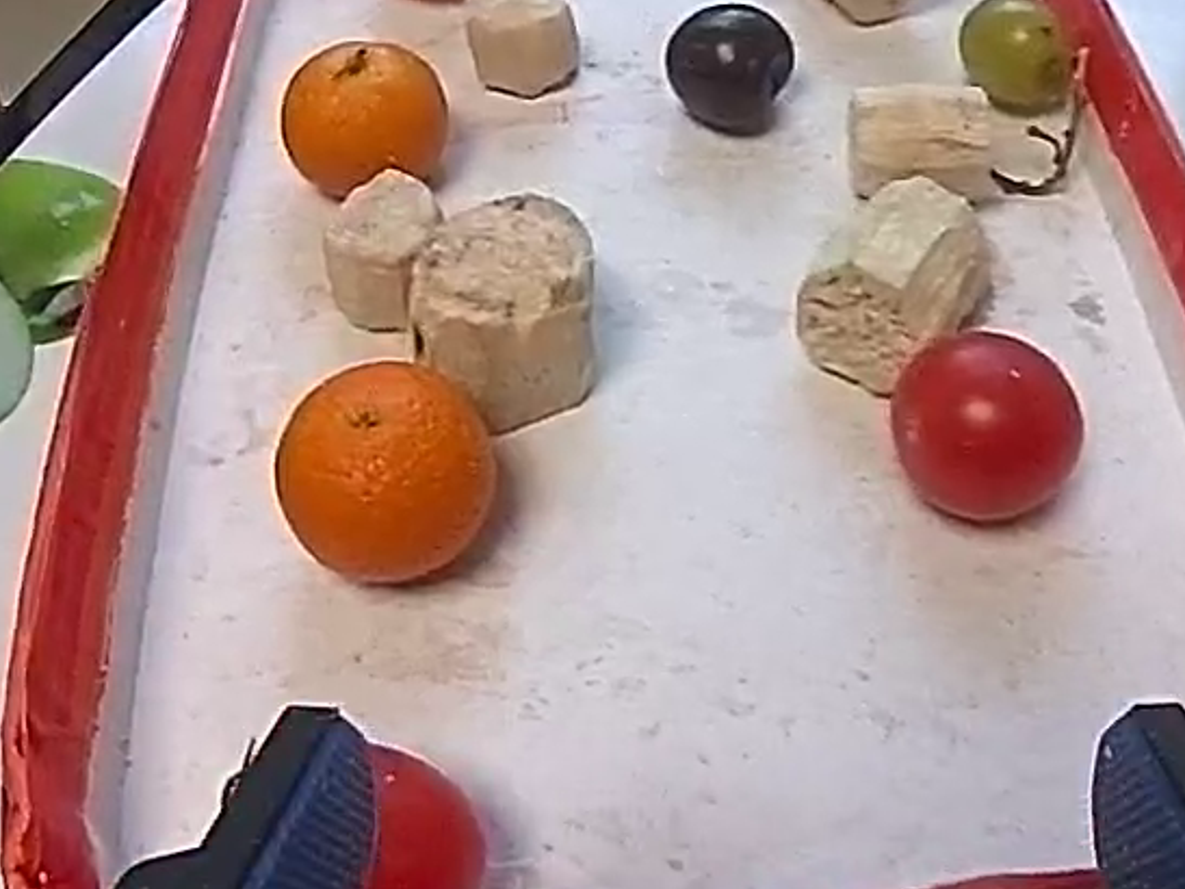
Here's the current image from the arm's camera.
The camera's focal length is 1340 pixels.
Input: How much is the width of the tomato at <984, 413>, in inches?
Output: 1.3 in
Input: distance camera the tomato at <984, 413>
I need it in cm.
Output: 21.2 cm
